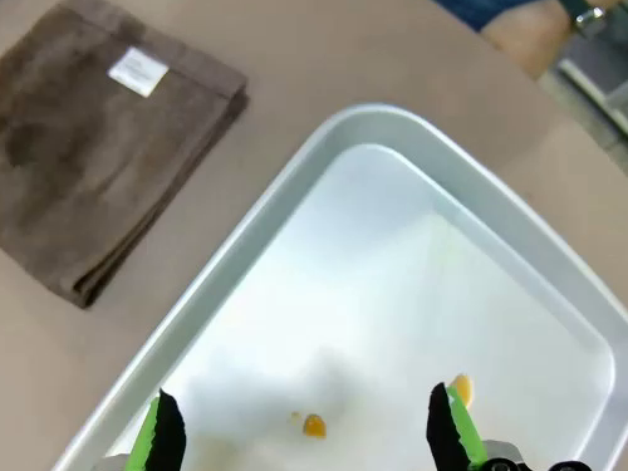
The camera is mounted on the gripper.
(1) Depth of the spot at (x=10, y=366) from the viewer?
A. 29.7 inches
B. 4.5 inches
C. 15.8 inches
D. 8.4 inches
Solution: D
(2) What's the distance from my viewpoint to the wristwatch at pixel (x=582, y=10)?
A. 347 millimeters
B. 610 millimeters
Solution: A
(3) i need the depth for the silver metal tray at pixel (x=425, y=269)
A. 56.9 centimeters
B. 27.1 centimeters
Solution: B
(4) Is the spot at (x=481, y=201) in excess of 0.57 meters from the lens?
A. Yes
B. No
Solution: B
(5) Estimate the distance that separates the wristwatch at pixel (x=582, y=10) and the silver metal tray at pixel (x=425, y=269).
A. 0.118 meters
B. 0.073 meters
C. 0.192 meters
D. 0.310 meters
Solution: D
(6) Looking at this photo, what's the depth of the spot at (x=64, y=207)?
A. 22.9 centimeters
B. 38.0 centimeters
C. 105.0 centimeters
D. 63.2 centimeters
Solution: A
